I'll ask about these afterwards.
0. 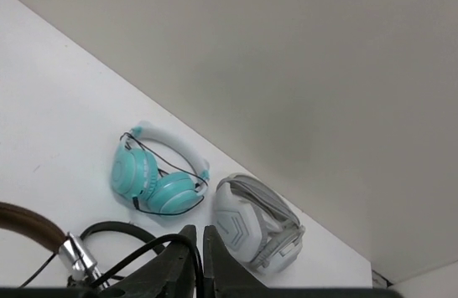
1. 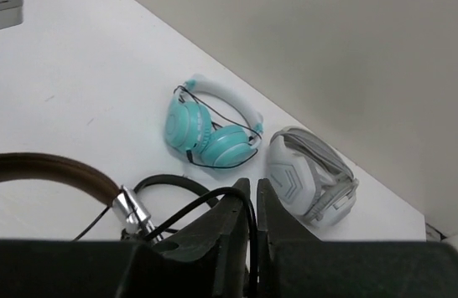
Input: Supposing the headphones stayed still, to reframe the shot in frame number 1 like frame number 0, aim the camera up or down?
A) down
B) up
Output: B
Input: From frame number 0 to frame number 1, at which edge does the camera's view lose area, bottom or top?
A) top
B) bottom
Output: A
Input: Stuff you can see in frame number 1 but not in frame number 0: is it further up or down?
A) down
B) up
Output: A
